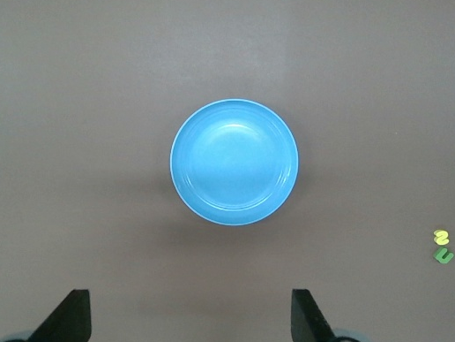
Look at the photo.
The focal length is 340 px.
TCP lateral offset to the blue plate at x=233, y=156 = right: 4.1cm
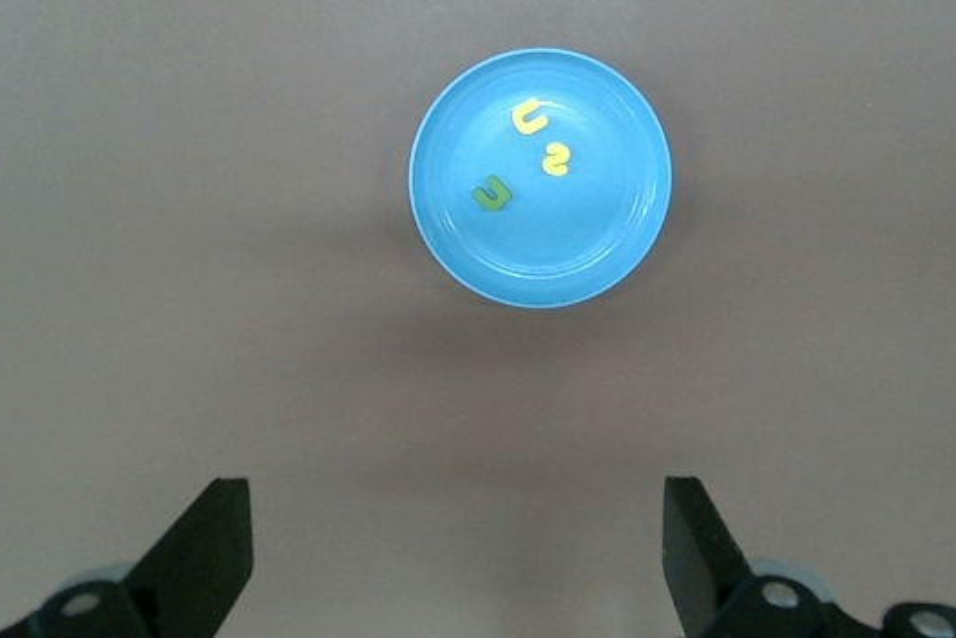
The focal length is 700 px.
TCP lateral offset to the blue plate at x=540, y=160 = right: 3.8cm
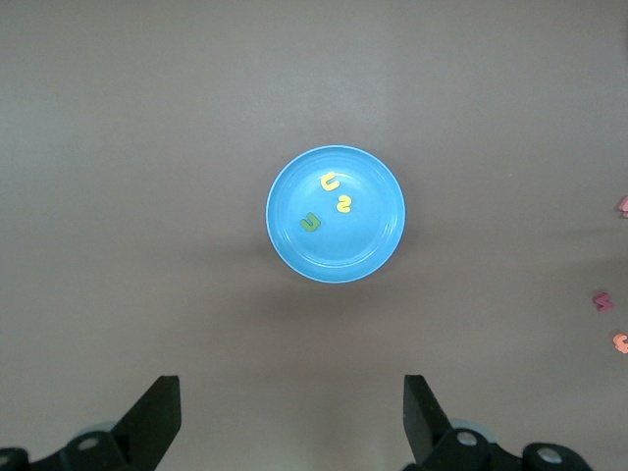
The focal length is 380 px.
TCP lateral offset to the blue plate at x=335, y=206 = right: 3.6cm
